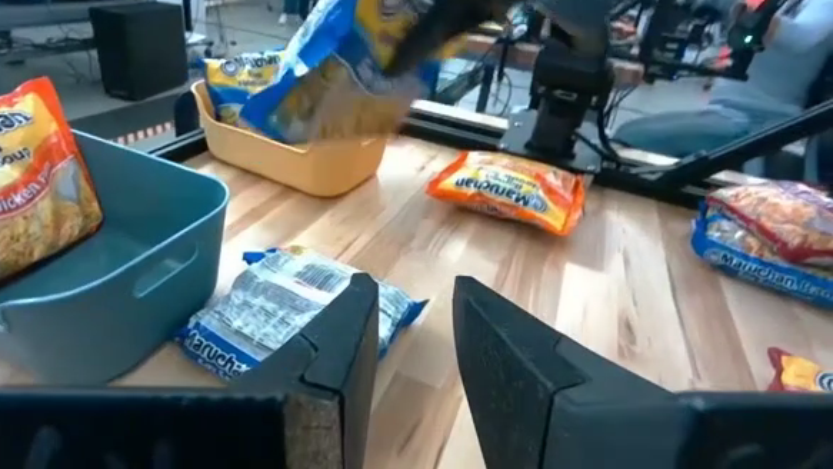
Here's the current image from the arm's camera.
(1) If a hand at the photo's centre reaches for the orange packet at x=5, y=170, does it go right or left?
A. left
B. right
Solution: A
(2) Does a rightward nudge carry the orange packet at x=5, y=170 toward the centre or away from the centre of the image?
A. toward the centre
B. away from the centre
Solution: A
